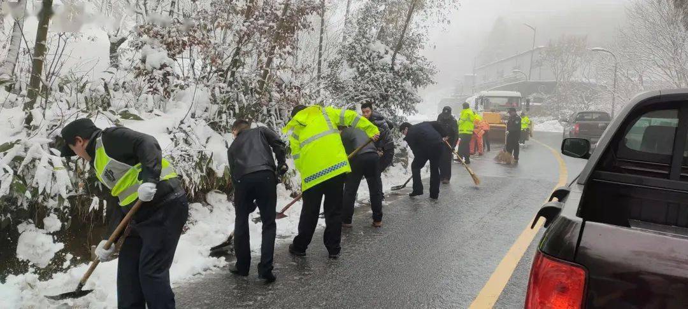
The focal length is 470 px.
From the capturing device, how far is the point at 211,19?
738 centimetres

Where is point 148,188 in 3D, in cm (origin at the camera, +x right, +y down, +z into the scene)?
(-120, 21, 285)

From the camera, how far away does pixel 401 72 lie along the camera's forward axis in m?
12.4

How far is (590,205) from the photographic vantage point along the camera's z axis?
2385 mm

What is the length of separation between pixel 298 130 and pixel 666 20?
2680 centimetres

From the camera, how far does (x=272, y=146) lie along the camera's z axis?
4445mm

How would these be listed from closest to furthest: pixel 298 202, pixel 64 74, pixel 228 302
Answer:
1. pixel 228 302
2. pixel 64 74
3. pixel 298 202

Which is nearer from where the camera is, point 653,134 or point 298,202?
point 653,134

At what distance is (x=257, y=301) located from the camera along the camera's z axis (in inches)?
148

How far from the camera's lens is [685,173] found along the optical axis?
9.12ft

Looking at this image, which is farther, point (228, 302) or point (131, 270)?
point (228, 302)

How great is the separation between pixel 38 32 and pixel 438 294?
5.39 m

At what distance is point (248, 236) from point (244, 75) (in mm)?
3989

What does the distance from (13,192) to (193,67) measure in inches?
151

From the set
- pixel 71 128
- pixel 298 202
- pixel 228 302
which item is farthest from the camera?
pixel 298 202

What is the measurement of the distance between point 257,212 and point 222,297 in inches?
114

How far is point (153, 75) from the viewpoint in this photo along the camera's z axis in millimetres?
6438

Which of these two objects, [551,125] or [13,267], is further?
[551,125]

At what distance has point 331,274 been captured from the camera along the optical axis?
440cm

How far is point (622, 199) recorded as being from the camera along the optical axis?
95.0 inches

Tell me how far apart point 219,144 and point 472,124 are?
872cm

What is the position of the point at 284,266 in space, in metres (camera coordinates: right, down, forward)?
(-0.59, 1.12, 4.62)

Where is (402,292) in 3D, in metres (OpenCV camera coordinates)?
(0.50, 1.16, 3.92)
